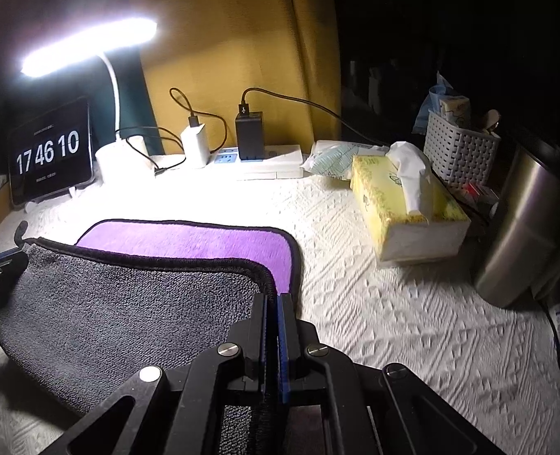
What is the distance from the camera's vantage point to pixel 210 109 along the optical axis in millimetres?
379

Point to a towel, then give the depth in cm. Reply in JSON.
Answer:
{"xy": [109, 306], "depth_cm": 15.6}

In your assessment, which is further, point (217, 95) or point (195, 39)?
point (217, 95)

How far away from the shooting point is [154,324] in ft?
0.49

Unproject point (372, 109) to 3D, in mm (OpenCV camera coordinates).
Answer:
(160, -204, 383)

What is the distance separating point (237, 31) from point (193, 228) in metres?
0.28

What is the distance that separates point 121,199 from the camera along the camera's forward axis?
1.156 feet

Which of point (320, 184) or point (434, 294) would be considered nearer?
point (434, 294)

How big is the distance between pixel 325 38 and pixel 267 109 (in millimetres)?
149

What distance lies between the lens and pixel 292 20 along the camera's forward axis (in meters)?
0.25

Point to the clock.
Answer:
(49,152)

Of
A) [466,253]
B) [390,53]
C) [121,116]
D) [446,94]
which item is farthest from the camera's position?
[121,116]

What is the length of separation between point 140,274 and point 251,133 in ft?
0.84

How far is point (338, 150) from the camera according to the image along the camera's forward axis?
322 millimetres

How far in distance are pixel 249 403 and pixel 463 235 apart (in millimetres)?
239

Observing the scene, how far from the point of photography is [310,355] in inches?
2.89

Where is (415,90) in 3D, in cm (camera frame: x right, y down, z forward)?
(23.2, -23.4, 34.1)

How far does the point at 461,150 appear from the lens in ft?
0.91

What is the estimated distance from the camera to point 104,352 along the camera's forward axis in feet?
0.43
